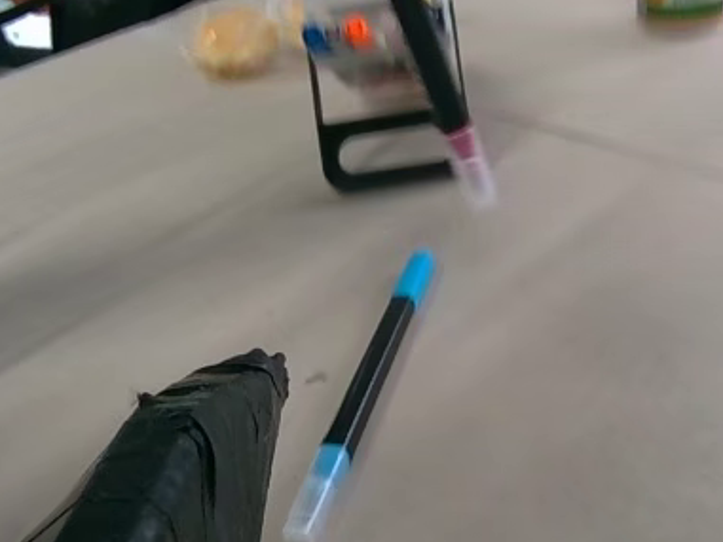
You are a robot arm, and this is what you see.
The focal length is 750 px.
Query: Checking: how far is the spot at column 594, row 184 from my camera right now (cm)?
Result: 35.1 centimetres
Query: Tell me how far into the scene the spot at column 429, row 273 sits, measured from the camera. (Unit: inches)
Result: 12.3 inches
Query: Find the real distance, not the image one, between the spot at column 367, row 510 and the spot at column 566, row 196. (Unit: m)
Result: 0.189 metres
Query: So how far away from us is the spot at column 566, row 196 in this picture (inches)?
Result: 13.7 inches
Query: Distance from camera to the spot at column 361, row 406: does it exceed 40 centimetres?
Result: nope
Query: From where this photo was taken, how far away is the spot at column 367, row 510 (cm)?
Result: 22.5 centimetres
